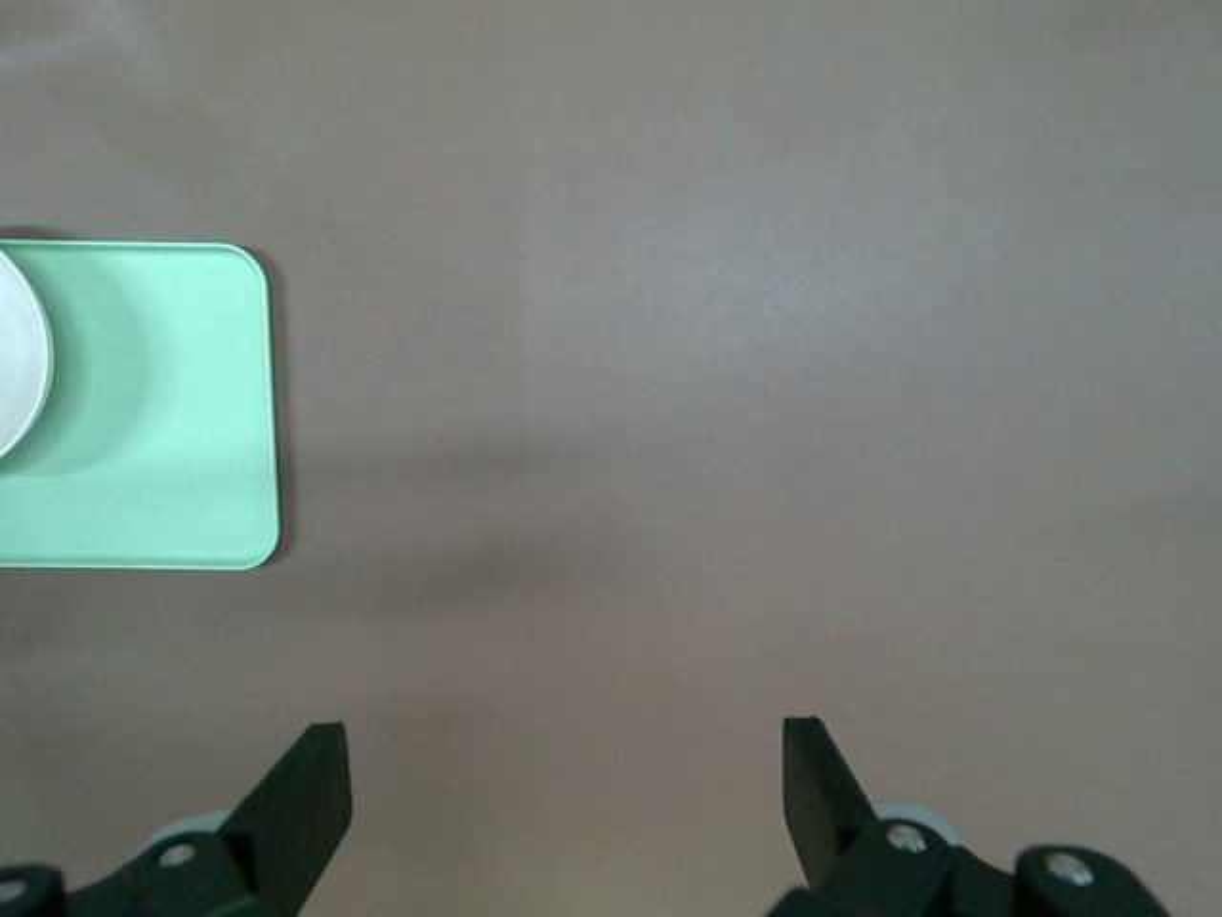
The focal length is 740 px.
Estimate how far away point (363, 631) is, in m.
0.634
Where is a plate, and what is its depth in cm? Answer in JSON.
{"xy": [27, 362], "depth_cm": 59.7}
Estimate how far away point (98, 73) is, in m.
0.569
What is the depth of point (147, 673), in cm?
64.0
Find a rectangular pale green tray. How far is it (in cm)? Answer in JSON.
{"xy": [146, 459], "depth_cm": 61.0}
